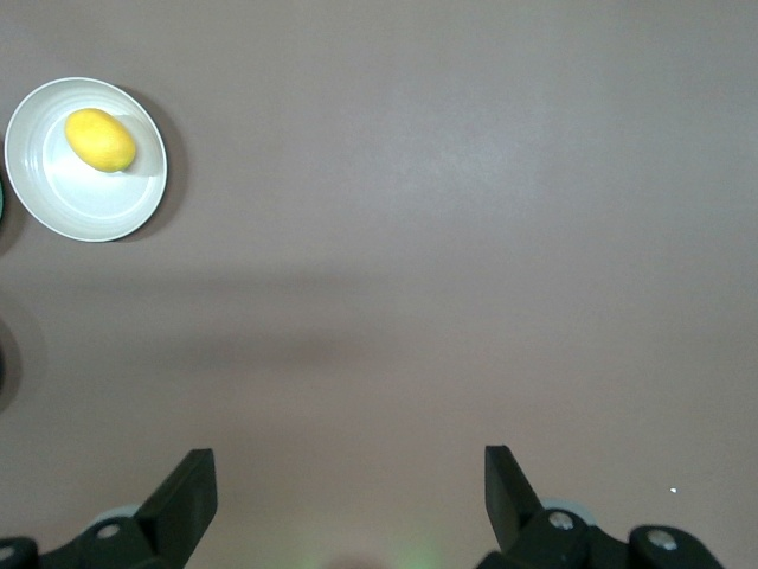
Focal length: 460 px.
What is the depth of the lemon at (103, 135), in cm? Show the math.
Actual span ≈ 6.2 cm
Opposite edges: (80, 158), (118, 121)
Span in the image = √((118 - 80)² + (158 - 121)²) = 53 px
Depth = focal length × actual span / span in the image = 460 × 6.2 / 53 = 53.8 cm
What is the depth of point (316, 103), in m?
0.58
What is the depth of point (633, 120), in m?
0.59
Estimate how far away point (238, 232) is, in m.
0.61
